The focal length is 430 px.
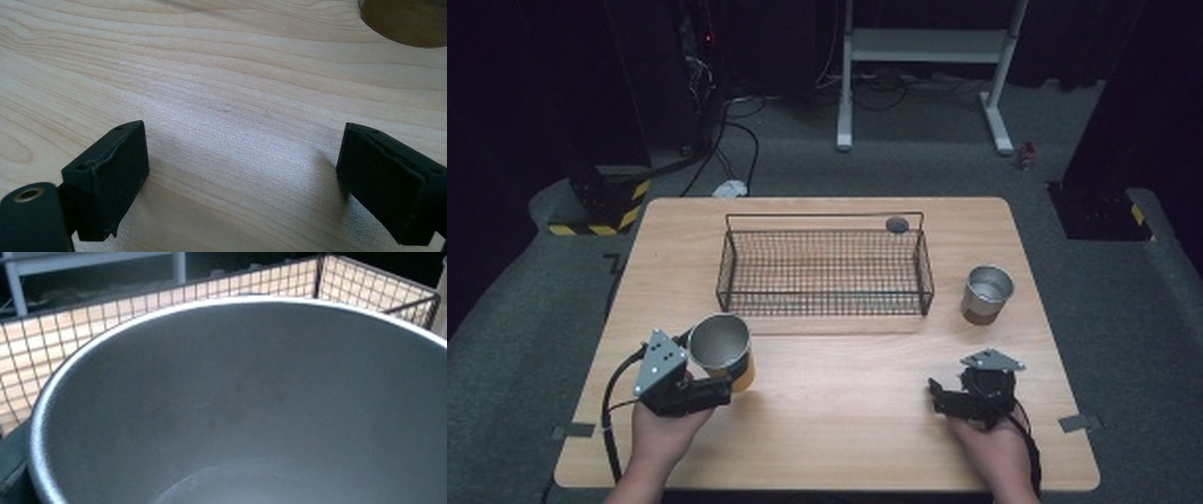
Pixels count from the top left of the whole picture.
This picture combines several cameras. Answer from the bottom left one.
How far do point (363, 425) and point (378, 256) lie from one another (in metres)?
1.590

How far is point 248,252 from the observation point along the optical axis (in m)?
2.576

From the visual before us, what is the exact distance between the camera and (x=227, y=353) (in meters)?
0.110

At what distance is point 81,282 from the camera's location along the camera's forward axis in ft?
7.401

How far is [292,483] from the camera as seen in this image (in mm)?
129

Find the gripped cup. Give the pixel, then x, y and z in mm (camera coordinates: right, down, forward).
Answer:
[288,485], at (20, 33, 129)

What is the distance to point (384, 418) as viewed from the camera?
101mm

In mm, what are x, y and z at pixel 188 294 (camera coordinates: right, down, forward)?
(-47, -109, 568)

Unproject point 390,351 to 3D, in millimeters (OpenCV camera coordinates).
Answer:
(38, -6, 98)

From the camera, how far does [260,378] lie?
0.382 ft

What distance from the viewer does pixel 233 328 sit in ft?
0.351

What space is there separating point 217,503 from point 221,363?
4.7cm

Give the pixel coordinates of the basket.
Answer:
(0, 359)

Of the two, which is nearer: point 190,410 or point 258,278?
point 190,410

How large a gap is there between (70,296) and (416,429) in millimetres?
2261

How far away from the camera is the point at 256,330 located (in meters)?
0.109

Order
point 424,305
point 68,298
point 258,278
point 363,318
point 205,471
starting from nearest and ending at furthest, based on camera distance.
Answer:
point 363,318 → point 205,471 → point 424,305 → point 258,278 → point 68,298

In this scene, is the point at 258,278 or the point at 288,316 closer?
the point at 288,316

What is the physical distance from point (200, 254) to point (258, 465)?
2.414 meters
